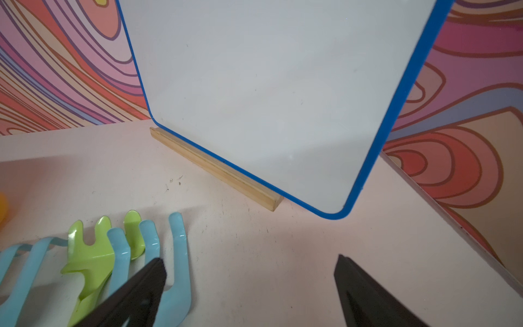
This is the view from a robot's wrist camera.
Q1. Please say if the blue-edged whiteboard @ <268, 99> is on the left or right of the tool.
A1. right

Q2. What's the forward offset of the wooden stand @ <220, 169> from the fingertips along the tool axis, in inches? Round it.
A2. 5

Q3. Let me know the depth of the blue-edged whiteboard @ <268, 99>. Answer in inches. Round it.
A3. 6

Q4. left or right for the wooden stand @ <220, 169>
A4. left

